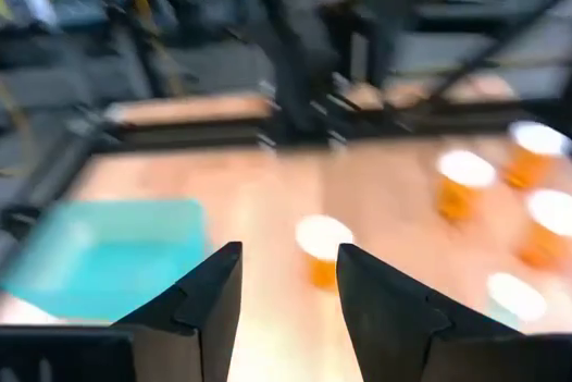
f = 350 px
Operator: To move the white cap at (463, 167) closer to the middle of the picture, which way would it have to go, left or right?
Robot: left
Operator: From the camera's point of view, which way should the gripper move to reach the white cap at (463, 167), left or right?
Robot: right
